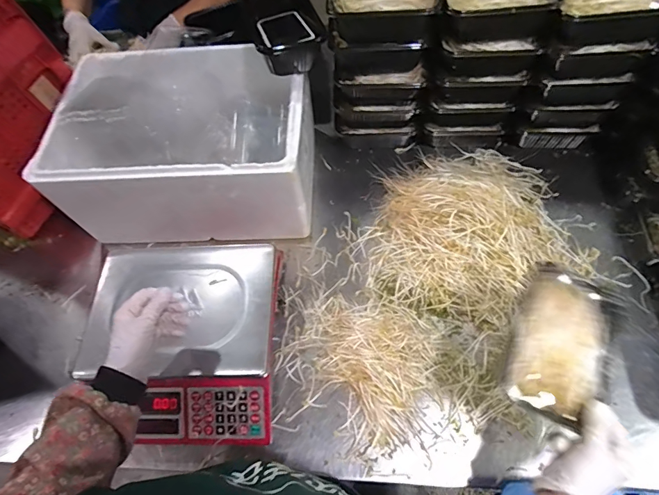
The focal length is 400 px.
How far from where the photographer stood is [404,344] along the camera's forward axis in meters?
0.678

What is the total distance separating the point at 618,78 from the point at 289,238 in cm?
67.4

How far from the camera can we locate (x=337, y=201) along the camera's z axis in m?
0.873

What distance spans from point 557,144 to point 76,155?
0.948m

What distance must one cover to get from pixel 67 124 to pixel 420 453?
796 millimetres

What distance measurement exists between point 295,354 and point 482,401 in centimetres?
31.4

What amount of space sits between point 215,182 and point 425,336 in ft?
1.441

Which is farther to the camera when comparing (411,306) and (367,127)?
(367,127)

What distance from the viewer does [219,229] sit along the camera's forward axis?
2.596 feet

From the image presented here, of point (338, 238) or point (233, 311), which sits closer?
point (233, 311)

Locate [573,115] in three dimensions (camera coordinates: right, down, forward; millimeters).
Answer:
(490, -264, 806)

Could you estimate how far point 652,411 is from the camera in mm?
637

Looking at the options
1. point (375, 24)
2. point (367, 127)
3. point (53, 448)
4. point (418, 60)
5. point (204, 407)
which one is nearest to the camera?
point (53, 448)

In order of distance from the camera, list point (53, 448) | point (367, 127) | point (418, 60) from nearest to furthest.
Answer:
point (53, 448) → point (418, 60) → point (367, 127)

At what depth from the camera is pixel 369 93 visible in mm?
795

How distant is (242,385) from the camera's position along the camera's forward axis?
604 millimetres

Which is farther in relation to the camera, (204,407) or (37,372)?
(37,372)

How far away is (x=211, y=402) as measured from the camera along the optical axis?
0.607 meters

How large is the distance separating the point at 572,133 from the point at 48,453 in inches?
39.97

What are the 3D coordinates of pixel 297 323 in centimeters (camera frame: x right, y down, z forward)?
(-5.9, 13.8, 72.8)

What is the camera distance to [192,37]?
2.662 feet

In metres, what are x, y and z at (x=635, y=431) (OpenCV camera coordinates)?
(0.473, 0.284, 0.621)

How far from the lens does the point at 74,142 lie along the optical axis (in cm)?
69.4
